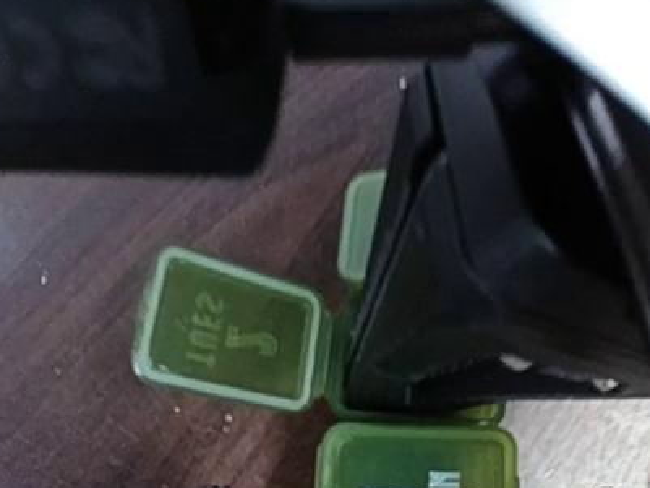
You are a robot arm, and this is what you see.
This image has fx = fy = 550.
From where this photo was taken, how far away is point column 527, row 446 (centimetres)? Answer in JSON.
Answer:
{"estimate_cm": 13.0}
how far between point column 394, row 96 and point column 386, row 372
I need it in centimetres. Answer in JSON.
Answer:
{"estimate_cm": 10.5}
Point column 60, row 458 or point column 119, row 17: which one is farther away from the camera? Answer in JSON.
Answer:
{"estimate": "point column 60, row 458"}
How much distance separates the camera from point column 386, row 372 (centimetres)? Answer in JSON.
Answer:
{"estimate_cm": 9.8}
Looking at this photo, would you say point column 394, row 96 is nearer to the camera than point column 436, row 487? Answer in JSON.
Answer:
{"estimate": false}
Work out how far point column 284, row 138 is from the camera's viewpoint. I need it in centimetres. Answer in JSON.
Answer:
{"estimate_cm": 16.8}
